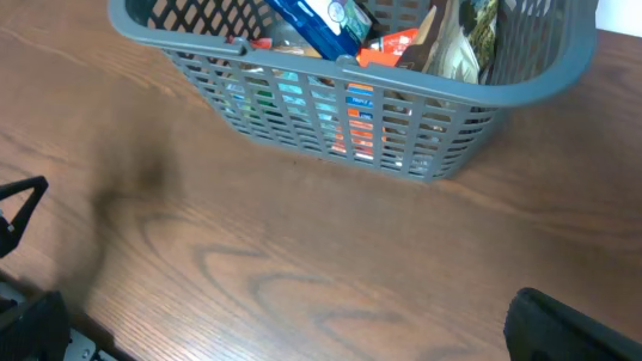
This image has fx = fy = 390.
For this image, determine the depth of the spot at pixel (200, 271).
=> Roughly 54.0 centimetres from the viewpoint.
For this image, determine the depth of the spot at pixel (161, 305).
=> Roughly 52.7 centimetres from the viewpoint.
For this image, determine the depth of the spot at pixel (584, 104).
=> Roughly 58.2 centimetres from the viewpoint.
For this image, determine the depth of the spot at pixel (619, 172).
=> Roughly 53.7 centimetres from the viewpoint.
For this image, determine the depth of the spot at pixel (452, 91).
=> Roughly 29.2 centimetres from the viewpoint.
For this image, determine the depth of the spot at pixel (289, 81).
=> Roughly 37.7 centimetres from the viewpoint.
